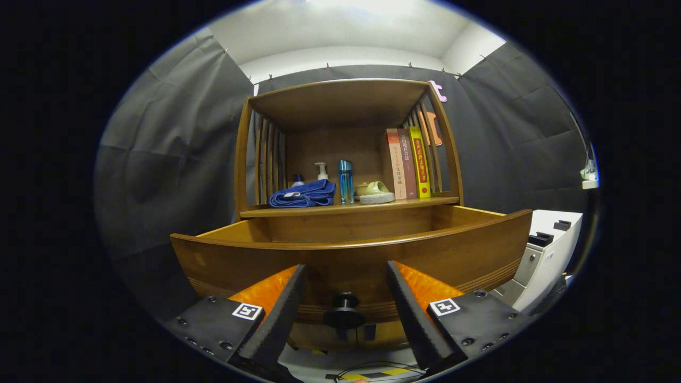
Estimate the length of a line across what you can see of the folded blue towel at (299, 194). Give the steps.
Real size: about 20.1 cm
Endpoints: (270, 197), (334, 191)
Size in pixels = sqrt((334 - 270)^2 + (197 - 191)^2) = 64 px
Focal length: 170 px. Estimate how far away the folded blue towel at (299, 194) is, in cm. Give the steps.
Distance = focal length * real size / size in pixels = 170 * 20.1 / 64 = 53.4 cm
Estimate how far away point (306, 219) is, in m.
0.471
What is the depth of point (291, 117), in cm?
58.2
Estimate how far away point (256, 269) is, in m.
0.150
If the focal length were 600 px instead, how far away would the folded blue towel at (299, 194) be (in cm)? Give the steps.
Distance = focal length * real size / size in pixels = 600 * 20.1 / 64 = 188.4 cm
